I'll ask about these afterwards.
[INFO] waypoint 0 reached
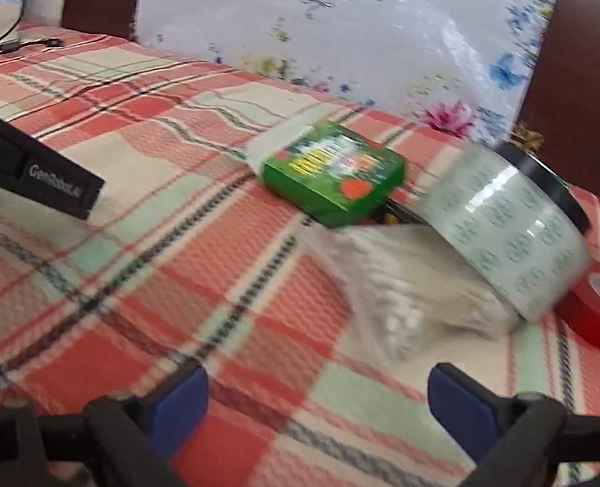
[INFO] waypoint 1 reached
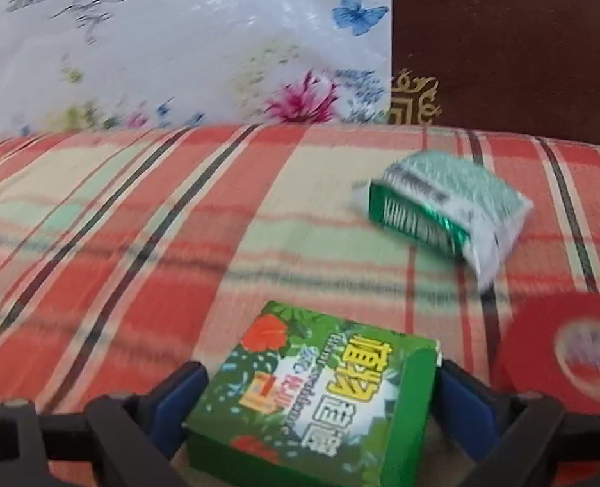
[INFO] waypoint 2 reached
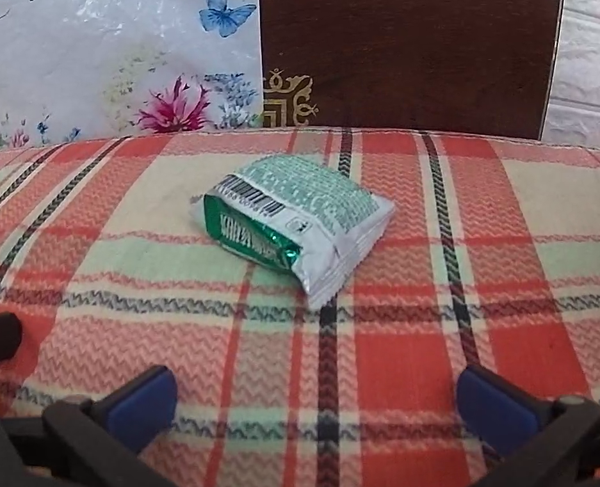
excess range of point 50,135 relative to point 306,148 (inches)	2
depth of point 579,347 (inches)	6
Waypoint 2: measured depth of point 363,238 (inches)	8
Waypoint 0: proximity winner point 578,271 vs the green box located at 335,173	point 578,271
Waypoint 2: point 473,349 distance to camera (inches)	6
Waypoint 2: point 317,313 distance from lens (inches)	7
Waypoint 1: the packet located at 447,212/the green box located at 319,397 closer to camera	green box
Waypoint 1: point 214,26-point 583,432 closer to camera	point 583,432
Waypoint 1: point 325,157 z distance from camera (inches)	11
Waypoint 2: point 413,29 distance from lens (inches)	11
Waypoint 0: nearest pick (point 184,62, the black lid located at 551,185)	black lid located at 551,185
